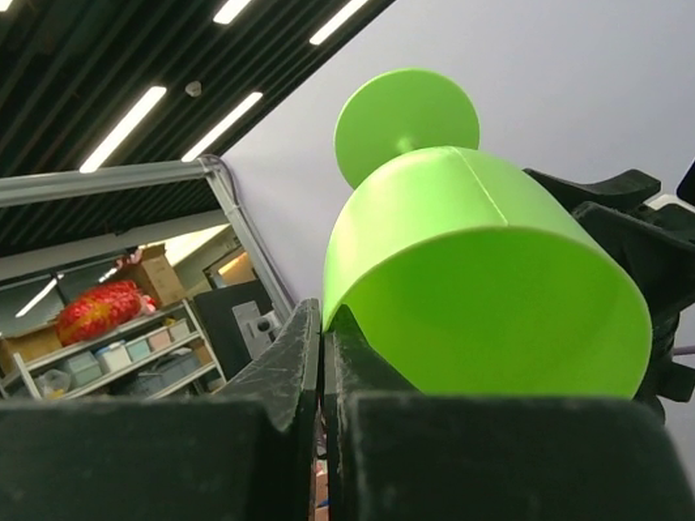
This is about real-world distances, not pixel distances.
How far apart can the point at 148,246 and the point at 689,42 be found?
4.086 metres

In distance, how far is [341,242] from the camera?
0.141 metres

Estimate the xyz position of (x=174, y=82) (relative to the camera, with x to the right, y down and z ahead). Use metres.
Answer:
(-1.009, -1.034, 2.922)

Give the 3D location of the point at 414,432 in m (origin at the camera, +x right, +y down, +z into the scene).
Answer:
(0.004, 0.011, 0.033)

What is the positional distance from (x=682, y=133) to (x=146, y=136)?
3.226 m

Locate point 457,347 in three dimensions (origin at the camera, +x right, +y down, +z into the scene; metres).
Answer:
(0.035, 0.028, 0.167)

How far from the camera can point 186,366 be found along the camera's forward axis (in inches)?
157.11

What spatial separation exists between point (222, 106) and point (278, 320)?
9.051 ft

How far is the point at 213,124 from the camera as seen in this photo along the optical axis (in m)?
3.625

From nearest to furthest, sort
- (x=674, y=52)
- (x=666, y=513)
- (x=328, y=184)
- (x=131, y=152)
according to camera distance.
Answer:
(x=666, y=513)
(x=674, y=52)
(x=328, y=184)
(x=131, y=152)

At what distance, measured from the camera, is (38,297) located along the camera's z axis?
12.898 ft

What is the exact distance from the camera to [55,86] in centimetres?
240.3

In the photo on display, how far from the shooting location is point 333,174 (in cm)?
93.1

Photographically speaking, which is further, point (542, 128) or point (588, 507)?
point (542, 128)

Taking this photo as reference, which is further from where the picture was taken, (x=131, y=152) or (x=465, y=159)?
(x=131, y=152)

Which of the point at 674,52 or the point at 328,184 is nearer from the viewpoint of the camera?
the point at 674,52

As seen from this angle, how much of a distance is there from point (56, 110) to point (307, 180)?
218.9cm

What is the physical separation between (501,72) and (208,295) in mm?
653

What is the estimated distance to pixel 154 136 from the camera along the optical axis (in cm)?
335.0

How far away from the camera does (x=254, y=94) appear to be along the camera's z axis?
355.8cm

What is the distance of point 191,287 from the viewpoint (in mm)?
4364

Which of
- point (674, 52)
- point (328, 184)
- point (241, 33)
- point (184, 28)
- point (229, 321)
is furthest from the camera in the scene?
point (241, 33)

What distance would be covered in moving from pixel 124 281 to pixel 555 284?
4263 millimetres
